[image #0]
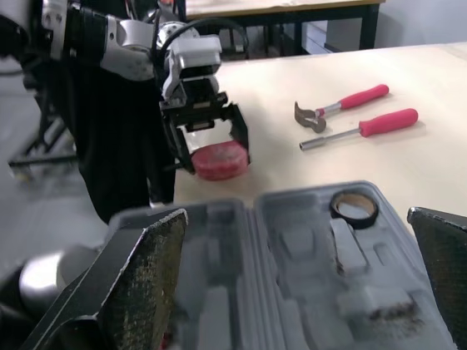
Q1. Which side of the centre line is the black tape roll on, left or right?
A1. right

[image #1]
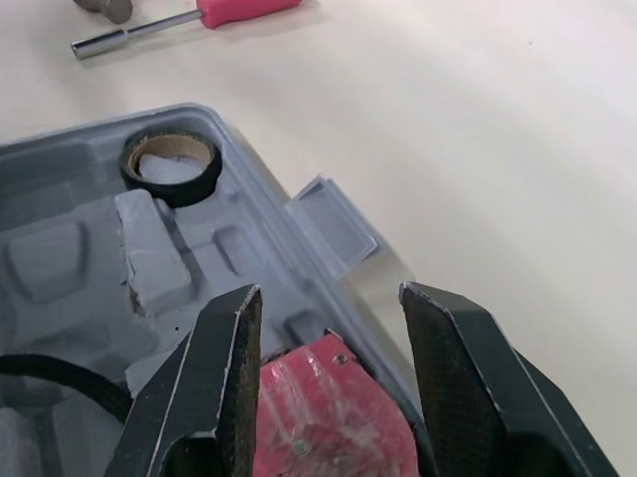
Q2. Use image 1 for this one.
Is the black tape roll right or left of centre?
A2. left

